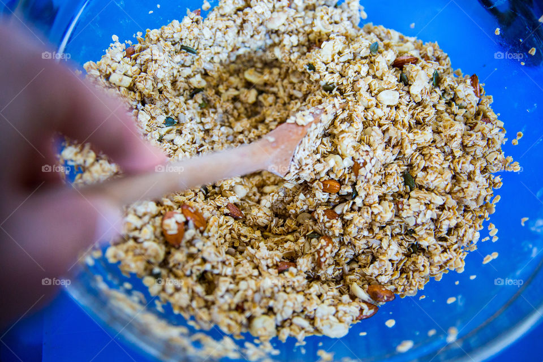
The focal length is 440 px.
dist the almond at (x=166, y=229) to the wooden spoon at (x=215, y=163)? [mm]
=> Around 60 mm.
What distance separates the wooden spoon from the camera? [mm]
=> Around 284 mm.
How far is the almond at (x=166, y=229) from where the picture was taken? [mm]
=> Around 243 mm.
